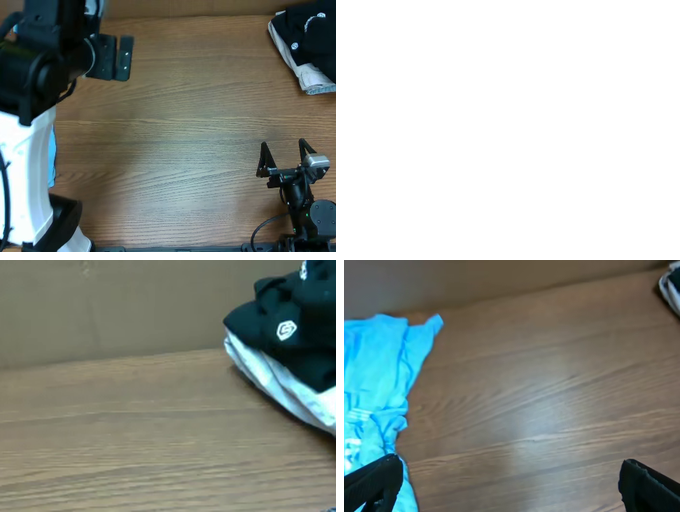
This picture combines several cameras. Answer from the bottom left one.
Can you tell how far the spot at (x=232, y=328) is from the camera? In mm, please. It's about 519 mm away.
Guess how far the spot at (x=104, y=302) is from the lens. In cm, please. Somewhere near 60.9 cm.
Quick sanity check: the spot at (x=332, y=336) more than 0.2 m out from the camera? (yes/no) Yes
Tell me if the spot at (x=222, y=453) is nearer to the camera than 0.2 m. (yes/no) No
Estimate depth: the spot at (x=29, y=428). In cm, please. 49.0 cm from the camera.
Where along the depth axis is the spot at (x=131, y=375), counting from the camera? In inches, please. Roughly 23.2 in.
